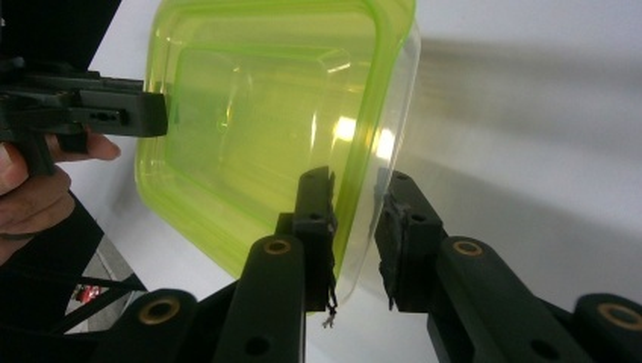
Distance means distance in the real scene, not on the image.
How much is the distance from the point at (556, 253) to the point at (165, 280)?
220 millimetres

How far is the point at (448, 164) from me, looking through this camera?
137 millimetres

i need the depth for the point at (556, 253)
109 millimetres

Depth to the point at (177, 127), please.
186 millimetres

Estimate the camera's range to the point at (426, 152).
144 millimetres

